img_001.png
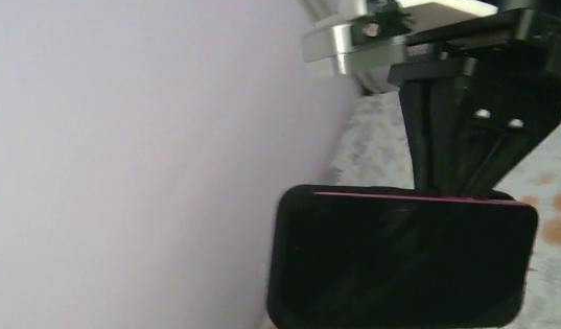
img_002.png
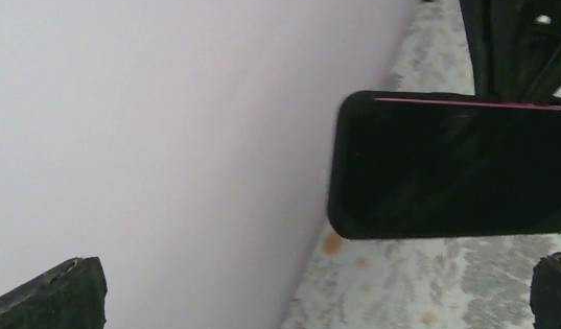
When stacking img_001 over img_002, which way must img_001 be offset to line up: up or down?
up

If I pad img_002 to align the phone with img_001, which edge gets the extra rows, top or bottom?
top

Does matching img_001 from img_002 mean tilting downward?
no

